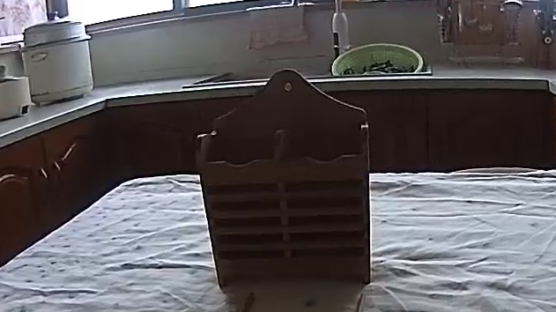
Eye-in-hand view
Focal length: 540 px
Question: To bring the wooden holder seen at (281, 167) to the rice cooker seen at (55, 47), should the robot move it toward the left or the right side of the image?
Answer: left

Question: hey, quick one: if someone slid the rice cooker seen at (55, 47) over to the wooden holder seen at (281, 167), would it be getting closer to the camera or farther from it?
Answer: closer

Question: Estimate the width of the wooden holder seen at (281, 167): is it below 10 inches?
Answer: yes

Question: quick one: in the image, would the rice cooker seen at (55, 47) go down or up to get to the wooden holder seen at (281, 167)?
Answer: down

